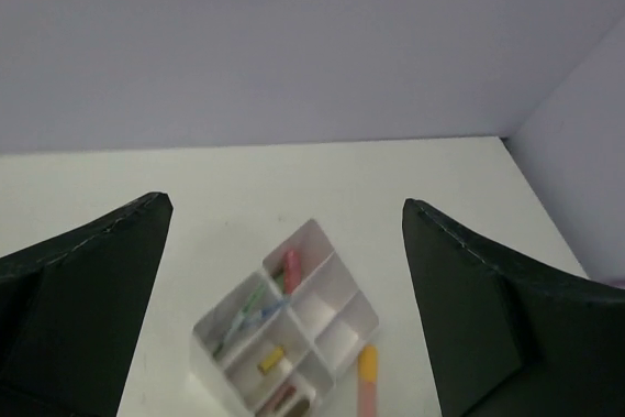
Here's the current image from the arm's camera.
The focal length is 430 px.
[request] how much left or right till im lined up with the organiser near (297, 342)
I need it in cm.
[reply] 0.1 cm to the right
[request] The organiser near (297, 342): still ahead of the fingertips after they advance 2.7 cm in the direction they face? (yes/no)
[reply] yes
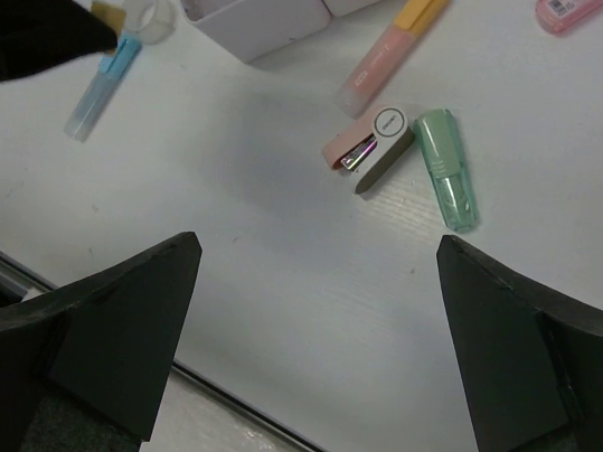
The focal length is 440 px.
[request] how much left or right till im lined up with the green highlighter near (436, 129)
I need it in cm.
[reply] 7.5 cm to the right
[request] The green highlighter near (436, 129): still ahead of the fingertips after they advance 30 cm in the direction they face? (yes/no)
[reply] no
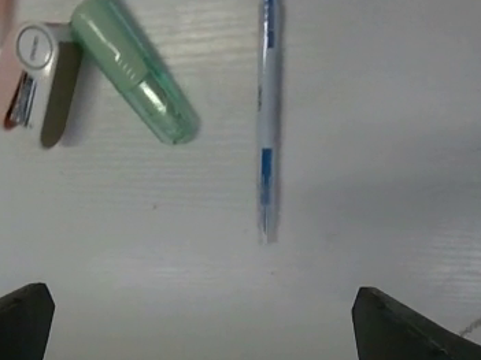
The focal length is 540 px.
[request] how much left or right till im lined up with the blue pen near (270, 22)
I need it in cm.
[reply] 2.9 cm to the right
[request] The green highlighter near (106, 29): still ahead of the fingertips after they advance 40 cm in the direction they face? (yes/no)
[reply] no
